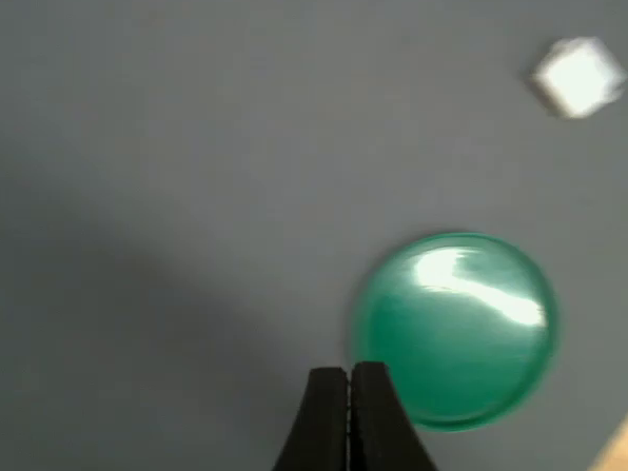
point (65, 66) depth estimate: 0.276 m
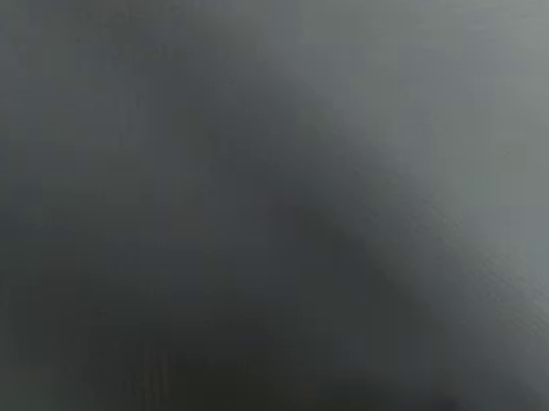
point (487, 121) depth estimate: 0.139 m
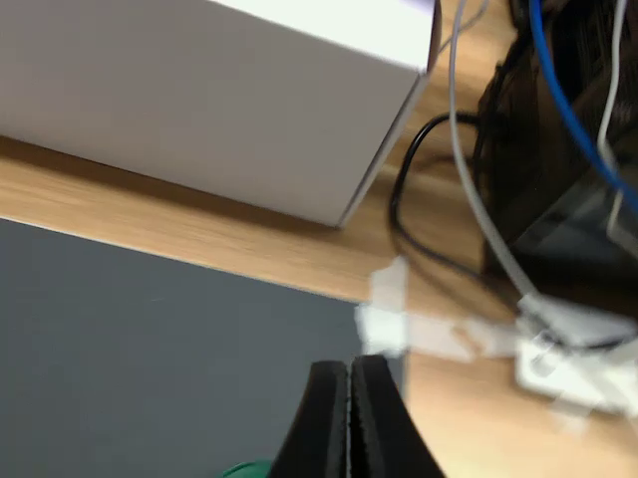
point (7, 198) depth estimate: 0.462 m
